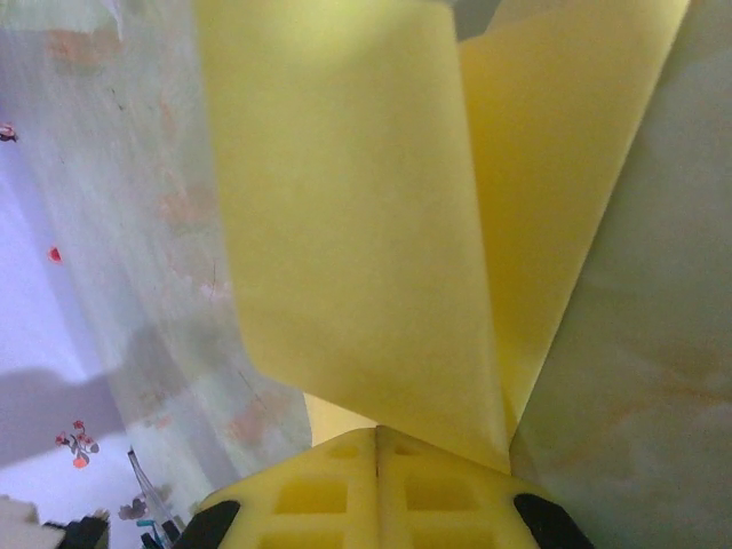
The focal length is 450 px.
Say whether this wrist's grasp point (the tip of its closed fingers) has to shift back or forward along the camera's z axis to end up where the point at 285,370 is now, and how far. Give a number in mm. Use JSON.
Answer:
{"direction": "forward", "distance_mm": 24}

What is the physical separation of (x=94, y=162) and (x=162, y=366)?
118 mm

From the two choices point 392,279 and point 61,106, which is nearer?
point 392,279

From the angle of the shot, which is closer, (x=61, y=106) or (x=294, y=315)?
(x=294, y=315)

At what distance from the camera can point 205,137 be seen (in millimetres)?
118

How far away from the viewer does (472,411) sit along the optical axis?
0.230 feet

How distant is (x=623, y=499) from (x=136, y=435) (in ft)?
1.86

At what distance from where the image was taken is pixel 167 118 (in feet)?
0.44

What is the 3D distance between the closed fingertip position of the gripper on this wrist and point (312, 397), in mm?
24

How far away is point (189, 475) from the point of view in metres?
0.31

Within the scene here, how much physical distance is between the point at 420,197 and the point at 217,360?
132mm

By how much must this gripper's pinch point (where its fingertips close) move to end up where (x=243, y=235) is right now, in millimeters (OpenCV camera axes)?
(-34, -47, 19)

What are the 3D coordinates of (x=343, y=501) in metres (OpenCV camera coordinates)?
(-0.004, 0.037, 0.072)

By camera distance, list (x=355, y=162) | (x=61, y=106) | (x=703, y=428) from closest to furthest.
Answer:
(x=703, y=428) → (x=355, y=162) → (x=61, y=106)

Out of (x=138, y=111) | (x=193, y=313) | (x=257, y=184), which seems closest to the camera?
(x=257, y=184)

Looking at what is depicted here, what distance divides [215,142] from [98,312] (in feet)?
1.27

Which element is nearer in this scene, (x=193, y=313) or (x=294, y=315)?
(x=294, y=315)

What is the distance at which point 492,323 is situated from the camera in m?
0.06

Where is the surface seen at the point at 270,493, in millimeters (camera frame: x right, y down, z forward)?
(-15, 33, 67)

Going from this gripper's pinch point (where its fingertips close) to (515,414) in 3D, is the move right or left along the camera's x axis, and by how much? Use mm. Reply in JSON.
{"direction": "right", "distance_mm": 20}

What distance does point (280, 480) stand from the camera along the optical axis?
0.230 feet

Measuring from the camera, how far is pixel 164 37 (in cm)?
11.9

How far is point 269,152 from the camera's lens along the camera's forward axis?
0.301 feet

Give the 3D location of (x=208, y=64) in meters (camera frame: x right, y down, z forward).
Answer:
(-0.037, -0.049, 0.102)

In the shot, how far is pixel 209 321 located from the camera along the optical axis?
0.536 ft

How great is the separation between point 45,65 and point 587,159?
0.32 m

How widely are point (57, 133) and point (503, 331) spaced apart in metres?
0.34
